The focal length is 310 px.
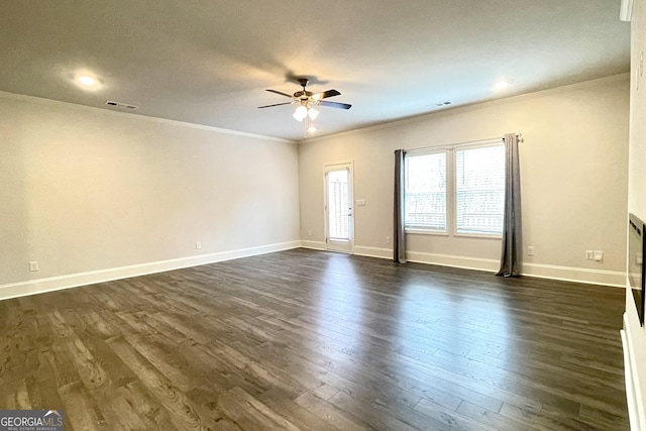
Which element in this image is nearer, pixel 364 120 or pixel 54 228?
pixel 54 228

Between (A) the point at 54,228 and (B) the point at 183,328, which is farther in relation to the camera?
(A) the point at 54,228

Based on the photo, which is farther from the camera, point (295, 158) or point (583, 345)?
point (295, 158)

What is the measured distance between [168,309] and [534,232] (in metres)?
5.56

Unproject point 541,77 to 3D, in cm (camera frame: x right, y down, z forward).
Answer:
(299, -189, 422)

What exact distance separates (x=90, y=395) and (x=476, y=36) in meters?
4.49

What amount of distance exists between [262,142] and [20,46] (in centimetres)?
491

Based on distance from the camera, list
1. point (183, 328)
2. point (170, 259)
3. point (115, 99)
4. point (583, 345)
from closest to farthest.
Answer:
point (583, 345)
point (183, 328)
point (115, 99)
point (170, 259)

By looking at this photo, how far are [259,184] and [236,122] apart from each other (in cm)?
179

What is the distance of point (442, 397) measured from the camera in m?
2.04

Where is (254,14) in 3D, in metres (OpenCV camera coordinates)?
(-0.58, -1.72, 2.64)

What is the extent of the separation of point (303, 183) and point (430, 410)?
23.3 feet

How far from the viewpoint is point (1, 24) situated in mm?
2709

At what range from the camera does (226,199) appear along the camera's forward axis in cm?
707

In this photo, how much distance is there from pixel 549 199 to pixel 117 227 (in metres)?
7.26

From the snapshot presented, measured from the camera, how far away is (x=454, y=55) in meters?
3.49

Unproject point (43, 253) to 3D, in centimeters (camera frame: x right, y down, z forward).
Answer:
(-435, 60, 480)

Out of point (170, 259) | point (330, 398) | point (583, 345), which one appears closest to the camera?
point (330, 398)

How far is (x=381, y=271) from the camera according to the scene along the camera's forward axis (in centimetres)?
570

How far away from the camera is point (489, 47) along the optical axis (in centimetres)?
333

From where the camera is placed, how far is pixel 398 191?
21.0 feet

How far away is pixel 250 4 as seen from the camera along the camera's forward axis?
2.50 meters

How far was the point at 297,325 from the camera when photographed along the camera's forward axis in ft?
10.8
